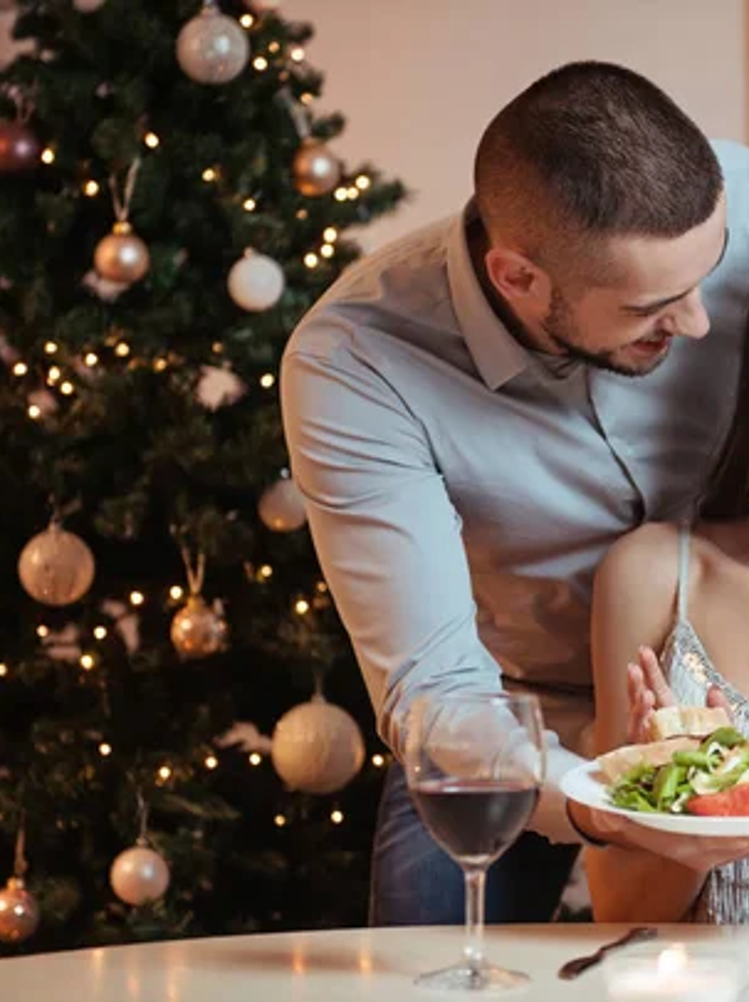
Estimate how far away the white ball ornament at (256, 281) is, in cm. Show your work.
Edges: (252, 249), (252, 312)
Physical size ≈ 10.3 cm
Size in the image = 312 − 249 = 63 px
Focal length ≈ 1870 px
Depth = focal length × physical size / size in the image = 1870 × 10.3 / 63 = 305.7 cm
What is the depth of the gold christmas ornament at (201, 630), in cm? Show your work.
Edges: (197, 595), (197, 658)
Physical size ≈ 10.4 cm
Size in the image = 658 − 595 = 63 px
Depth = focal length × physical size / size in the image = 1870 × 10.4 / 63 = 308.7 cm
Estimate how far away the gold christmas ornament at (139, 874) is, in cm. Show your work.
Edges: (139, 842), (139, 907)
Physical size ≈ 10.4 cm
Size in the image = 907 − 842 = 65 px
Depth = focal length × physical size / size in the image = 1870 × 10.4 / 65 = 299.2 cm
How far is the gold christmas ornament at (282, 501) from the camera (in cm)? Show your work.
Edges: (282, 477), (282, 532)
Physical size ≈ 9.2 cm
Size in the image = 532 − 477 = 55 px
Depth = focal length × physical size / size in the image = 1870 × 9.2 / 55 = 312.8 cm
